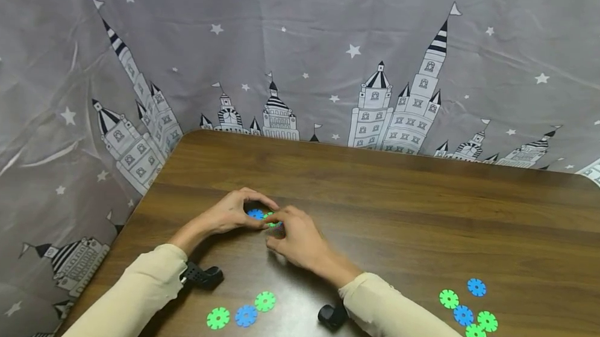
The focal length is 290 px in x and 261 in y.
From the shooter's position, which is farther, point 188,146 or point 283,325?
point 188,146

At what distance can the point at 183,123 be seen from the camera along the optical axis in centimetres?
69.9

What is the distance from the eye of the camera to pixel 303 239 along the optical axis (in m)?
0.428

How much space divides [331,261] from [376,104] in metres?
0.370

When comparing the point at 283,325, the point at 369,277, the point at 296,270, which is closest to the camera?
the point at 369,277

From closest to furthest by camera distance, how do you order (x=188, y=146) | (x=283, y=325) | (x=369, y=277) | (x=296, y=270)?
(x=369, y=277) → (x=283, y=325) → (x=296, y=270) → (x=188, y=146)

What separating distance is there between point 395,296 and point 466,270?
22.5 centimetres

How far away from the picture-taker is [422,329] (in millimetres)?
325

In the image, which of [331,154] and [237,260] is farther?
[331,154]

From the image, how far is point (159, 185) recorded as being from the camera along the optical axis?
61.6 centimetres

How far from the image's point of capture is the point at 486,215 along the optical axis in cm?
56.2

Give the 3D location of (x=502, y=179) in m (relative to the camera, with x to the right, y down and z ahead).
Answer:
(0.474, 0.030, 0.625)

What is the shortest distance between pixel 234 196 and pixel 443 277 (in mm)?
400

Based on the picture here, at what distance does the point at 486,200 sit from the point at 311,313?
44.3 centimetres

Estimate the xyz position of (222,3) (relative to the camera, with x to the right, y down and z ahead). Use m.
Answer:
(-0.122, -0.294, 0.487)

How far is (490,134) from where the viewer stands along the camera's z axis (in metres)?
0.573

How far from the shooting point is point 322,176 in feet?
2.085

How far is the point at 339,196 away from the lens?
1.976 ft

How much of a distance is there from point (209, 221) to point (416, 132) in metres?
0.489

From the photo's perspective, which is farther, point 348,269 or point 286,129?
point 286,129

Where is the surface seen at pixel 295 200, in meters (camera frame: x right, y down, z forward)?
(-0.008, 0.073, 0.596)

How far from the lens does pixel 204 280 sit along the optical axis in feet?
1.515

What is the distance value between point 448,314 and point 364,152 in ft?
1.323
